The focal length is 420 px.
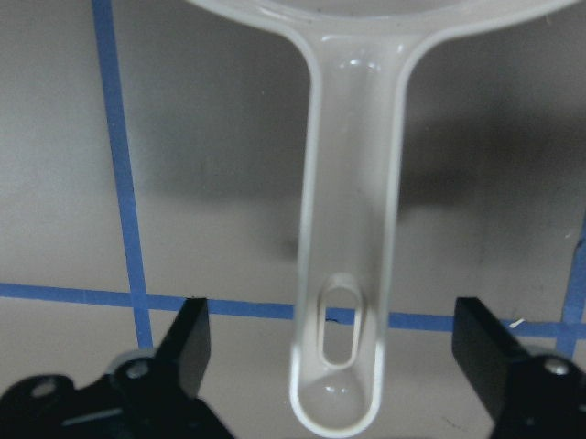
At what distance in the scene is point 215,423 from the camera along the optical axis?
0.087 meters

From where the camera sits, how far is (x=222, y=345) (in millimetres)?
255

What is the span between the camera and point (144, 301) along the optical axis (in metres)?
0.261

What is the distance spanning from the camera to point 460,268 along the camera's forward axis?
0.226m

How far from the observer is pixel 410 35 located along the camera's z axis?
195 millimetres

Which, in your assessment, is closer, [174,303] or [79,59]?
[79,59]

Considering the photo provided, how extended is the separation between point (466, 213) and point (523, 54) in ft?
0.257

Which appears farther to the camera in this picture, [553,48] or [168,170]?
[168,170]

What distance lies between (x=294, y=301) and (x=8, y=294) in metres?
0.186

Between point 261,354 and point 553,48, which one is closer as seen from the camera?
point 553,48

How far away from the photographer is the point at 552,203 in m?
0.210

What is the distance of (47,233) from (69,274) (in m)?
0.028

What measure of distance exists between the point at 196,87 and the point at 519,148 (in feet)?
0.537

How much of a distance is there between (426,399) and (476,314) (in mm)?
146

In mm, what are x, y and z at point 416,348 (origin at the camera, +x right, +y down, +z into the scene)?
(68, 74, 241)

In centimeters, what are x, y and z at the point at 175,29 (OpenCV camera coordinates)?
(-6.1, -9.4, 21.1)

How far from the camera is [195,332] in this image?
0.404ft

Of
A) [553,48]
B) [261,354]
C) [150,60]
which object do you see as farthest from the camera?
[261,354]

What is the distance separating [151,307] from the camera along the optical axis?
0.858 ft

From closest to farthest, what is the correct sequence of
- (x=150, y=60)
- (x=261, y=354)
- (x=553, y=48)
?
(x=553, y=48)
(x=150, y=60)
(x=261, y=354)

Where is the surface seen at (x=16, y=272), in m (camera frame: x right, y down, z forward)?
(-0.176, 0.034, 0.265)

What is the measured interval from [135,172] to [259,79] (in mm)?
87

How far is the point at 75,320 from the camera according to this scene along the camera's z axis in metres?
0.271
